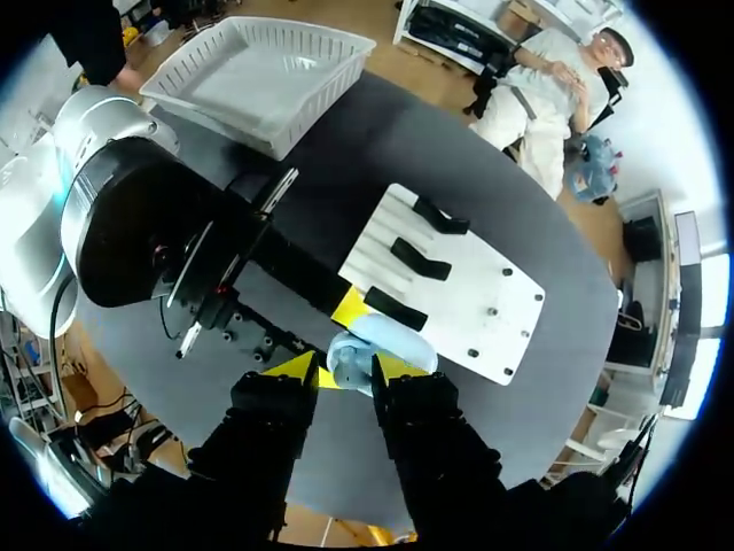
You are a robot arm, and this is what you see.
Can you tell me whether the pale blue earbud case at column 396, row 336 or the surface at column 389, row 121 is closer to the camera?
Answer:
the pale blue earbud case at column 396, row 336
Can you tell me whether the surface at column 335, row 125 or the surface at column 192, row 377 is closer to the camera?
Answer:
the surface at column 192, row 377
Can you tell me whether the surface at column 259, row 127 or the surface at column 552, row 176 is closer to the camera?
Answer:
the surface at column 259, row 127
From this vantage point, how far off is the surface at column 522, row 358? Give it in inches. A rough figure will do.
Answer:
approx. 11 inches
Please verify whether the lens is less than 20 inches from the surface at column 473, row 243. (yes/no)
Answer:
yes
